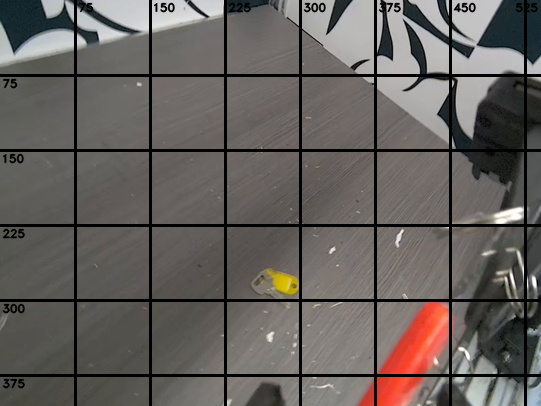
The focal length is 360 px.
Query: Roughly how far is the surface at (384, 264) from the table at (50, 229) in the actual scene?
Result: about 0.393 m
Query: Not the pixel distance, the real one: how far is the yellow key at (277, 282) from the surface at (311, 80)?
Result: about 0.425 m
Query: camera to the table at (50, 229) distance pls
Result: about 0.455 m
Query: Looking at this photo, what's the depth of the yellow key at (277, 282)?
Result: about 0.444 m
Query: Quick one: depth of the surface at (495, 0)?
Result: about 0.559 m
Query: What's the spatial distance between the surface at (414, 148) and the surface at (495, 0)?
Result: about 0.278 m
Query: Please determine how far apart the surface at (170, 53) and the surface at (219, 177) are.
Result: about 0.283 m
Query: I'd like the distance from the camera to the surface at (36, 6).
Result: about 0.611 m
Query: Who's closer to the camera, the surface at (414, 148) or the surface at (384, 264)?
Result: the surface at (384, 264)
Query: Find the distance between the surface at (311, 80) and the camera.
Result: about 0.717 m
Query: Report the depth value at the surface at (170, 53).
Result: about 0.690 m
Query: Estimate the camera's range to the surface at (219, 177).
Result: about 0.533 m
